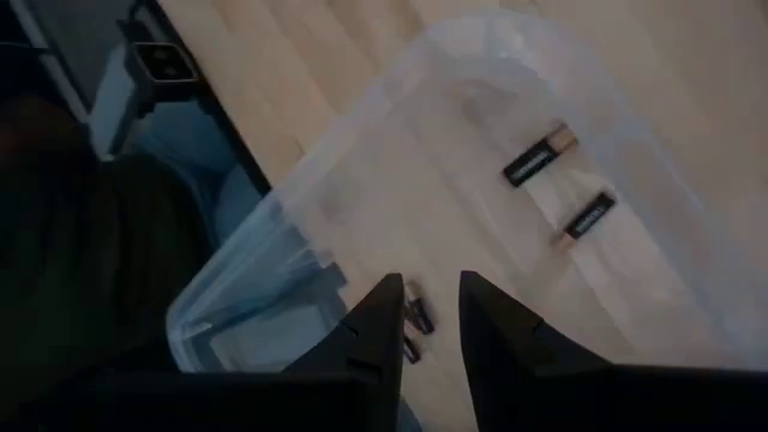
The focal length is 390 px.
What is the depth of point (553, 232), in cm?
23.9
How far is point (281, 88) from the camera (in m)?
0.323
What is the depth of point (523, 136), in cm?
23.4
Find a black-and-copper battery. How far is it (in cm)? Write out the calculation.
Position in the image: (601, 204)
Edge pixels: (556, 249), (609, 195)
Size in pixels = sqrt((609 - 556)**2 + (249 - 195)**2) = 76 px
Actual size ~ 4.4 cm
Distance = focal length * actual size / size in pixels = 390 * 4.4 / 76 = 22.6 cm
